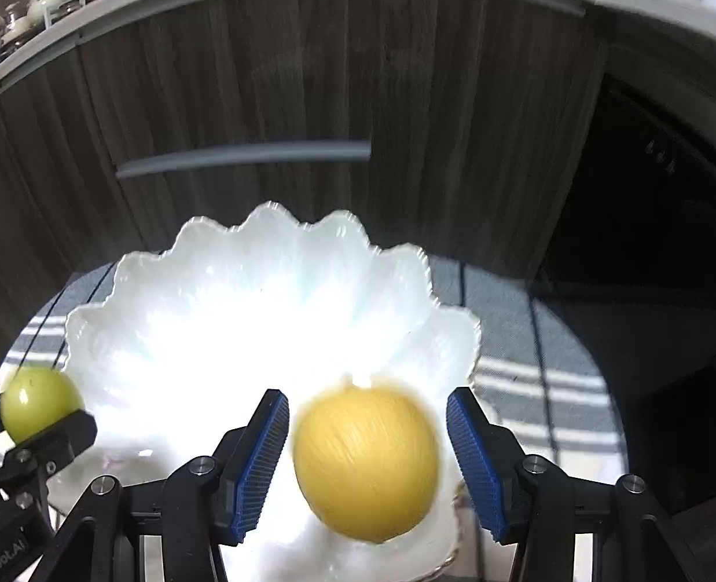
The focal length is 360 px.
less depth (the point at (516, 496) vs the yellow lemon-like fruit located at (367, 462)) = the point at (516, 496)
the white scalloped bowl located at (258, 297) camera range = 27.3 centimetres
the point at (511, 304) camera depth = 29.1 centimetres
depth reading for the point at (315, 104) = 56.8 centimetres
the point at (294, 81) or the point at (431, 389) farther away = the point at (294, 81)
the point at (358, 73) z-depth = 52.2 centimetres
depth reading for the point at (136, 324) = 23.9 centimetres
